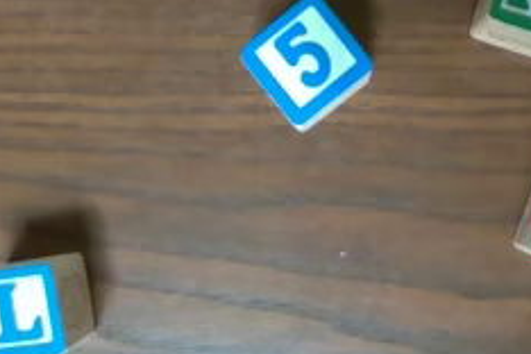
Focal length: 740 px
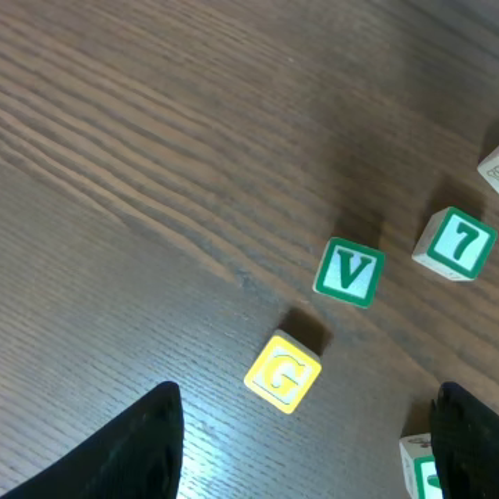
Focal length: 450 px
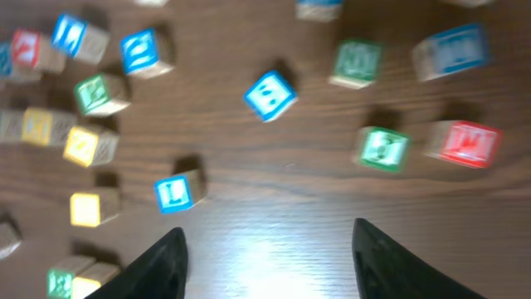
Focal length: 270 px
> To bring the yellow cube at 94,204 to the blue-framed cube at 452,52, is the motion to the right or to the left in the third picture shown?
right
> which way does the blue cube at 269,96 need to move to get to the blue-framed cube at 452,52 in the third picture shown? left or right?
right
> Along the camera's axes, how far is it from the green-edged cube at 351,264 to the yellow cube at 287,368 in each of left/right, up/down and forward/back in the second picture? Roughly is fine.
left by 33 mm, down by 53 mm and back by 4 mm
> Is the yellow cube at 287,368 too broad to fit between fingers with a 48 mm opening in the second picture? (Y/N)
N
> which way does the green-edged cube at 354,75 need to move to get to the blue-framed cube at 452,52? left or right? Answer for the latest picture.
right
